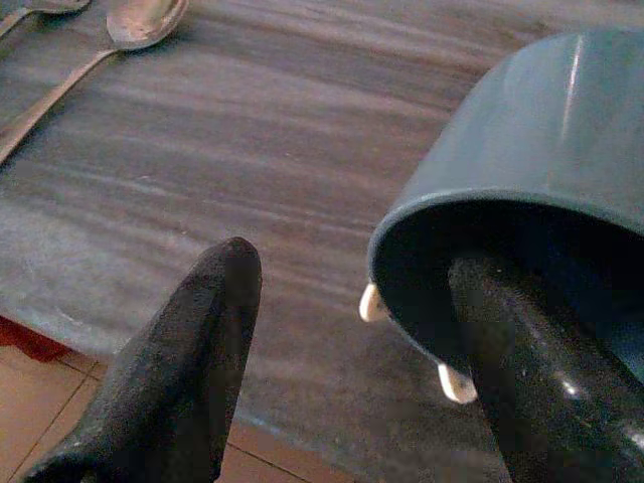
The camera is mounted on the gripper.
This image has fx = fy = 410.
From where this photo was taken, how far away is the spot at pixel (x=63, y=33)? 216 mm
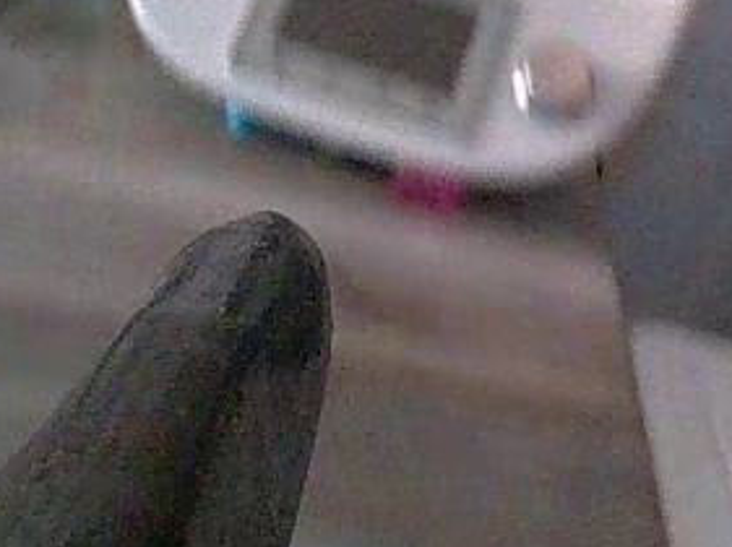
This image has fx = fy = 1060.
From where this photo was taken, how far away is the spot at pixel (x=397, y=199)? 500 mm
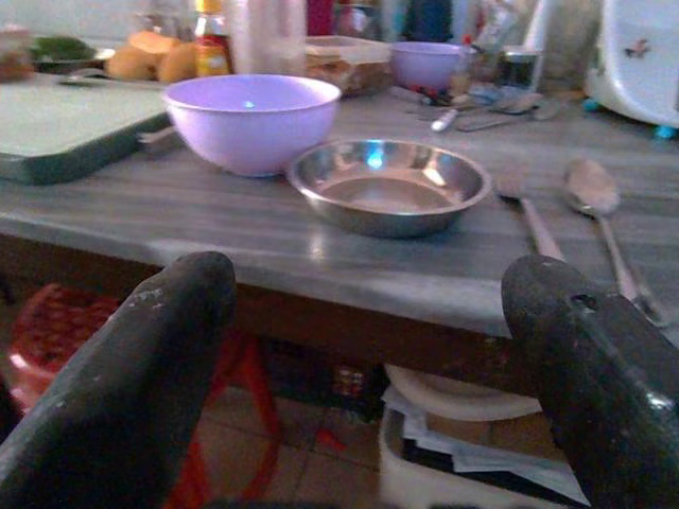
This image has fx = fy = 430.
From where this photo was taken, how far away is the spot at pixel (x=362, y=417)? 924 mm
